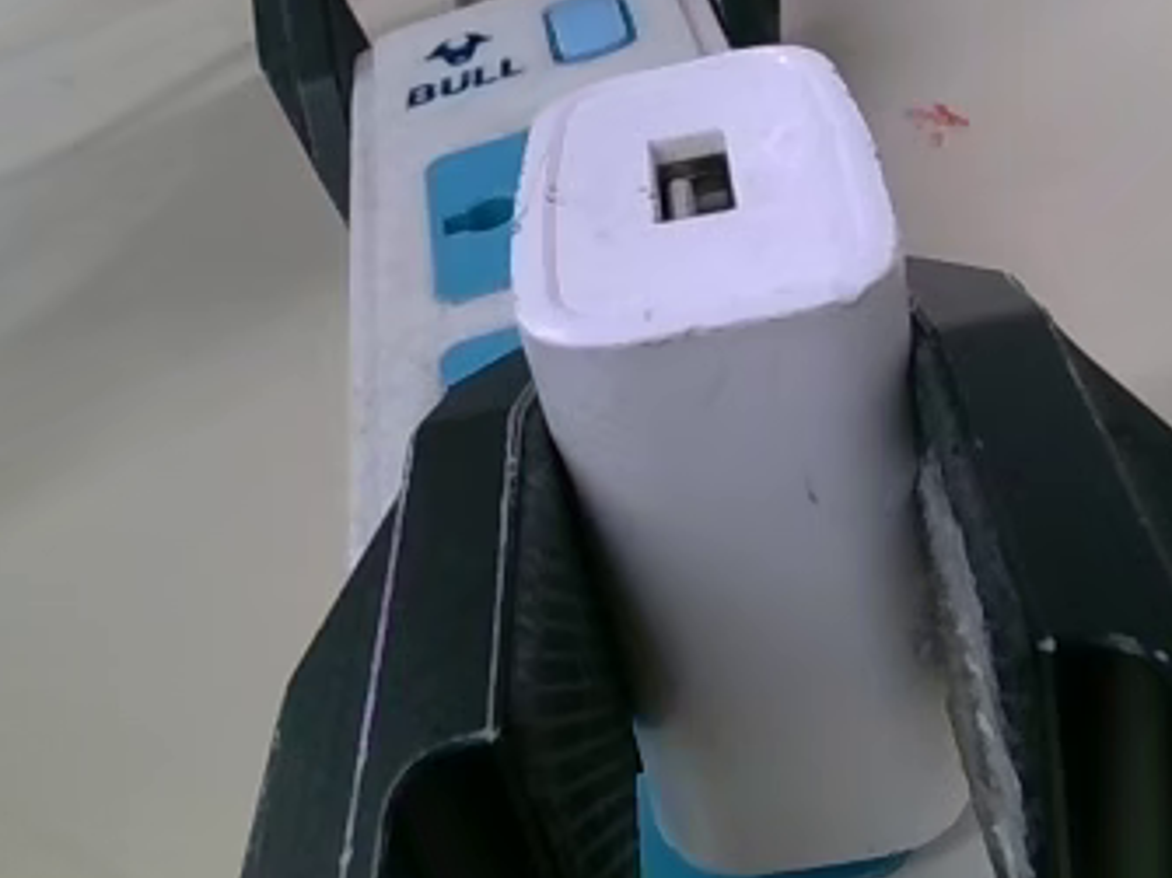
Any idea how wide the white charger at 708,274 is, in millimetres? 19 mm
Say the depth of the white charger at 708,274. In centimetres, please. 7.6 cm
